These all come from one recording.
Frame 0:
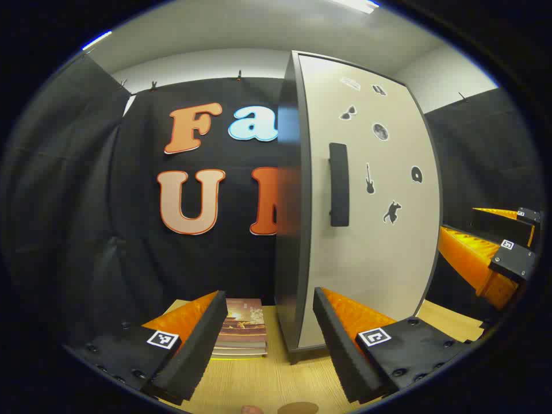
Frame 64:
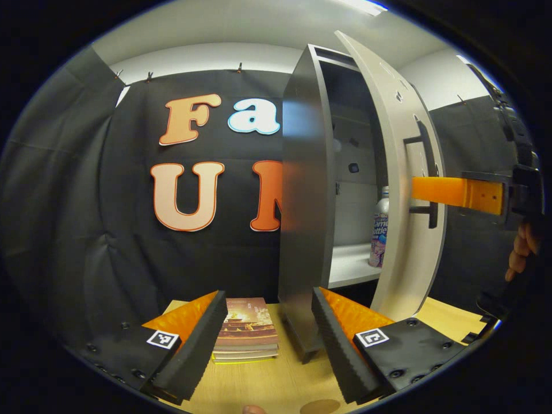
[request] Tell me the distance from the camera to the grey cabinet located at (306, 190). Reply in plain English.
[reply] Around 14.7 inches.
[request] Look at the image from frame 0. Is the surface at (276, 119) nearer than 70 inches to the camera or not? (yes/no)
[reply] yes
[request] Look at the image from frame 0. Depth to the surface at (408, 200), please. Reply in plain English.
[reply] Its depth is about 13.0 inches.
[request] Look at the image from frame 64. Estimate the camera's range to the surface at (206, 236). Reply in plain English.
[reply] About 26.8 inches from the camera.
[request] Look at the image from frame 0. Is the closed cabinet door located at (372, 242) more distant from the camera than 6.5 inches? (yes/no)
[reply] yes
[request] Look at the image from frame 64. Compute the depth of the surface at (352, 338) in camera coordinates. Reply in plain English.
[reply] 2.7 inches, roughly.
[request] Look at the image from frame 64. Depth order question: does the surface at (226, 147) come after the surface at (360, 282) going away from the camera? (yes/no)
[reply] yes
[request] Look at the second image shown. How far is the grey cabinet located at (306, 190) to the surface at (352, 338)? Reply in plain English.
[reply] Roughly 12.8 inches.
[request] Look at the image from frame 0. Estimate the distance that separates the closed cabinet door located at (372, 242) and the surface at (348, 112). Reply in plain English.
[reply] I'd say 11.8 inches.
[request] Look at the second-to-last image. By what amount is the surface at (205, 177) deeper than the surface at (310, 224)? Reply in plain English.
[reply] Looks like 17.7 inches.
